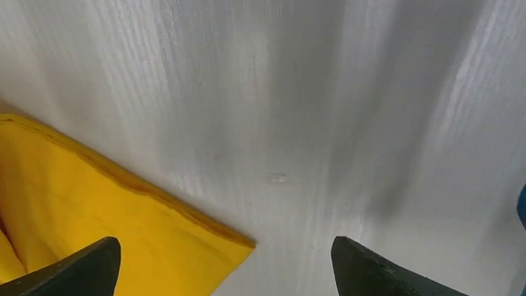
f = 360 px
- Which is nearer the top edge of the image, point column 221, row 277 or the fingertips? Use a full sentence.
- The fingertips are nearer the top of the image than point column 221, row 277.
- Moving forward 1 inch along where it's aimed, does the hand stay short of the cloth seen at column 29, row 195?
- Yes.
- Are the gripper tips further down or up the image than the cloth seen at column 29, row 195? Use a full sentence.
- In the image, the gripper tips appear further down.
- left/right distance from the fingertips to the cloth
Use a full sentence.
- The TCP must translate sideways to align with the cloth, by 4.6 inches to the left.
